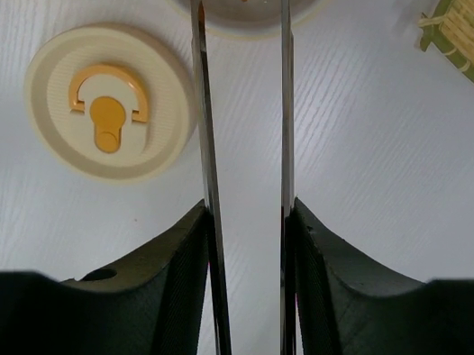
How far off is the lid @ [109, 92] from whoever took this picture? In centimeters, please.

24.3

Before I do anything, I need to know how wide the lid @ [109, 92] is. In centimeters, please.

11.7

